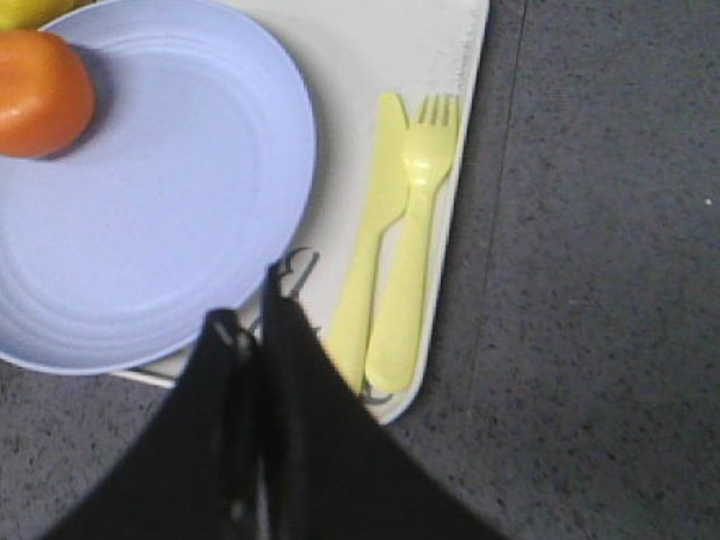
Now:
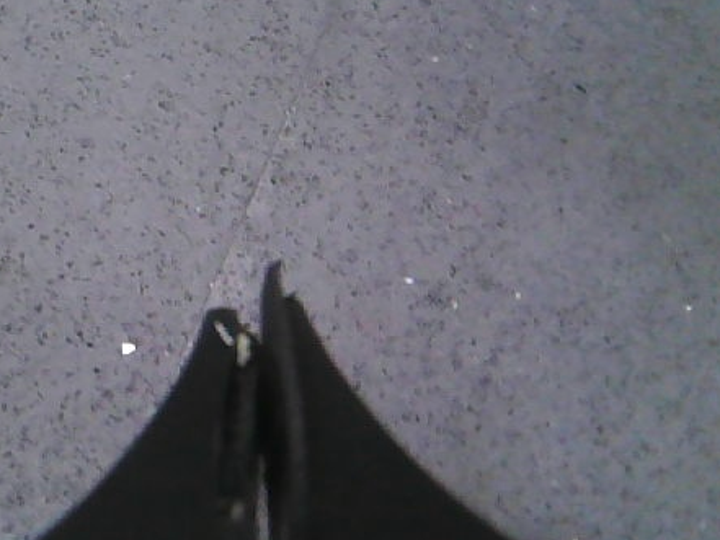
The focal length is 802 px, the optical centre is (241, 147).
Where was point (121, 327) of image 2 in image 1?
out of view
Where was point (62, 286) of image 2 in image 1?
out of view
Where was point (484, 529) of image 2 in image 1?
on the gripper
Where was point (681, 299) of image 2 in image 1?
out of view
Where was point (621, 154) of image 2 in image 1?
out of view
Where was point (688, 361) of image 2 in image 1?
out of view
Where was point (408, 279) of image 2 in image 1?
out of view
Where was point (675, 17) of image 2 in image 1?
out of view
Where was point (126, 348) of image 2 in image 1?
out of view
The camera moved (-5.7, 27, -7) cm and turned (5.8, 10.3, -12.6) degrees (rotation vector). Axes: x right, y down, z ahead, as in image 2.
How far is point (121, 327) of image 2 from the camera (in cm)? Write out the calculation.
In image 1: out of view, so can't triangulate
Depth by eye ≈ 31.0 cm
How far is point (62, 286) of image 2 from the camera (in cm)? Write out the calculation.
In image 1: out of view, so can't triangulate
Depth by eye ≈ 32.0 cm
